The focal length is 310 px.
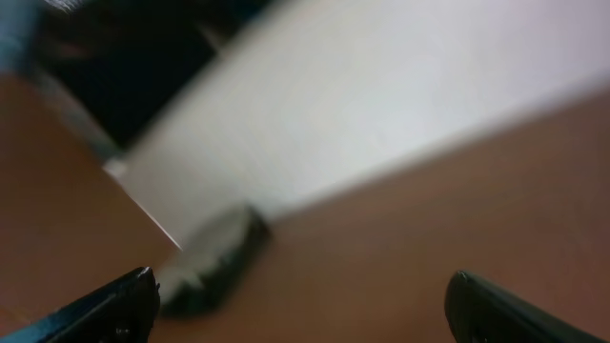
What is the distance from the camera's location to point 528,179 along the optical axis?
0.381 metres

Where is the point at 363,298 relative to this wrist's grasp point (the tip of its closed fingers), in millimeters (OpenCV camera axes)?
(77, 126, 291)

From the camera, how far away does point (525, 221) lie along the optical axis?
333 mm

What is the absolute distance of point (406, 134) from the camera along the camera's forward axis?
609 mm

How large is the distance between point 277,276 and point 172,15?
0.580 meters

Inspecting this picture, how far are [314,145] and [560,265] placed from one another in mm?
490

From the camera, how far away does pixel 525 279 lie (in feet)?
0.923

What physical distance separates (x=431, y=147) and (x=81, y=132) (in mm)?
1031

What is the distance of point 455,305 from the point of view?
90 millimetres

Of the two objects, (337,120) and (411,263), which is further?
(337,120)

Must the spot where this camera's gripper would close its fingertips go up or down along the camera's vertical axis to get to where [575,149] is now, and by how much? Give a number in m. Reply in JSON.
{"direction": "up", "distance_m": 0.061}

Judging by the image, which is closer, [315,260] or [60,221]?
[315,260]

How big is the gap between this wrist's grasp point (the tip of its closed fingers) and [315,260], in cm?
44.9

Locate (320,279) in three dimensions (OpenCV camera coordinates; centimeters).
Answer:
(2.8, 16.8, 47.6)

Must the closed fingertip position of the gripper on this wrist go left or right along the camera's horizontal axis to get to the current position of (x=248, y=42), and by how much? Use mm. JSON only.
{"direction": "left", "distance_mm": 109}

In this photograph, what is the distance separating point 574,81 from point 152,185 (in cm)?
104.8

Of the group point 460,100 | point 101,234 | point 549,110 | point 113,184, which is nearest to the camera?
point 549,110

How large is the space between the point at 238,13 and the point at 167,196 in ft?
2.050

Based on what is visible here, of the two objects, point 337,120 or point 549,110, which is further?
point 337,120

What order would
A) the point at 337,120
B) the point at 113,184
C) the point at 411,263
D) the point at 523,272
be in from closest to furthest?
the point at 523,272 < the point at 411,263 < the point at 337,120 < the point at 113,184

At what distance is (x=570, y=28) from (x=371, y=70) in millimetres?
290

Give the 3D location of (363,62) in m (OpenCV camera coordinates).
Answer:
(0.112, -0.198, 0.566)

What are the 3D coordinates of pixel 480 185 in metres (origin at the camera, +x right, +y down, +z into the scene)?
(0.248, 0.020, 0.427)

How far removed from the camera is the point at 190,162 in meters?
0.864

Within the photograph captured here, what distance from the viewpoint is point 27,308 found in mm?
774

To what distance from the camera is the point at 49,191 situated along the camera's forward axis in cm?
88.7

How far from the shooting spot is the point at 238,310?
546mm
